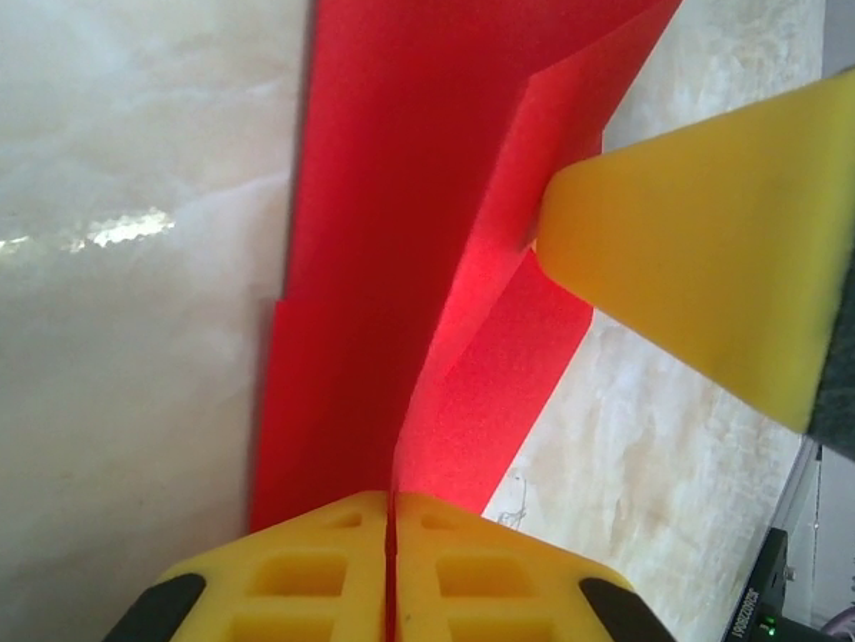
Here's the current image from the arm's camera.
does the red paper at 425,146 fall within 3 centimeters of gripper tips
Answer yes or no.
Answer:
no
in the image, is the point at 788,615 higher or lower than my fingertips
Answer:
lower
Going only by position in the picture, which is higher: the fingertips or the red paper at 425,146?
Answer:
the red paper at 425,146
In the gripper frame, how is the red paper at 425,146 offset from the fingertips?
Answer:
right: 0.4 centimeters, up: 5.7 centimeters, forward: 1.9 centimeters
